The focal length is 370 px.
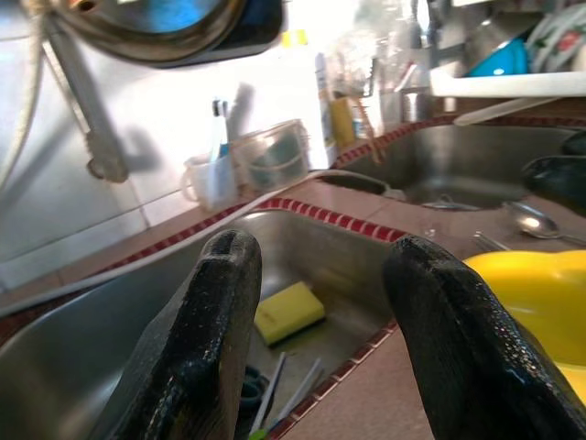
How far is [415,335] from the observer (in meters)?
0.085

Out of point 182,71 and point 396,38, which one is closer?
point 182,71

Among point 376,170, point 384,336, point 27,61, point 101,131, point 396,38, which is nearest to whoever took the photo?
point 384,336

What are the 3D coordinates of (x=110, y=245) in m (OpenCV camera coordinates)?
(-0.274, 0.038, 0.541)

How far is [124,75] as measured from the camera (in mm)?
506

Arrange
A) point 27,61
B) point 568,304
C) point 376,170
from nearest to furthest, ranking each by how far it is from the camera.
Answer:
point 568,304 < point 27,61 < point 376,170

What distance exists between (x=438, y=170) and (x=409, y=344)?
0.843 m

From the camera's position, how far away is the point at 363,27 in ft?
2.189

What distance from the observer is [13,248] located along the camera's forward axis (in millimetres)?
466

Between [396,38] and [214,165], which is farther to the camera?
[396,38]

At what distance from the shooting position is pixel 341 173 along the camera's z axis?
0.675 m

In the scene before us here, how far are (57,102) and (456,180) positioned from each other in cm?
76.9

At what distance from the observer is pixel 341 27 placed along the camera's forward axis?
2.283 feet

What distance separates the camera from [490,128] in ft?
2.490

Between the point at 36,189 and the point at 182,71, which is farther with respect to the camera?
the point at 182,71

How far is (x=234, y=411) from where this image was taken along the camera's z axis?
6.9cm

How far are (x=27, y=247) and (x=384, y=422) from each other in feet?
1.578

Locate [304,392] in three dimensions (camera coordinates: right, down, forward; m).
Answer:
(0.009, 0.210, 0.445)

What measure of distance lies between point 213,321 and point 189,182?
0.563 m

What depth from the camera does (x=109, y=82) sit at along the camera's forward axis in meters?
0.495

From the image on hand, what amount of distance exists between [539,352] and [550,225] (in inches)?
14.68

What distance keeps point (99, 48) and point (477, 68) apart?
751 mm

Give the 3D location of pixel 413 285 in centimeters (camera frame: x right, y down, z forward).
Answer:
(2.7, 1.6, 8.6)
